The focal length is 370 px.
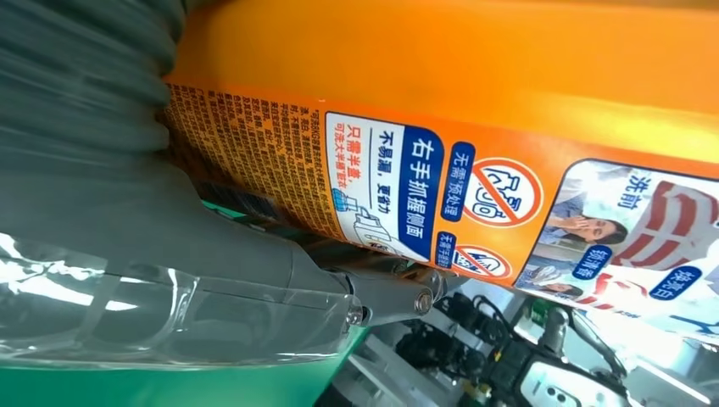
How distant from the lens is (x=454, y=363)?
1234mm

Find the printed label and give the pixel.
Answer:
(442, 181)

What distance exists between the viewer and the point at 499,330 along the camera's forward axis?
1.18 meters

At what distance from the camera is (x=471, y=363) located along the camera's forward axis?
119.0cm

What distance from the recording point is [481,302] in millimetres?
1262

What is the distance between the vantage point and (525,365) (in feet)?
3.58

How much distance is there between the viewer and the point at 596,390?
0.99 meters
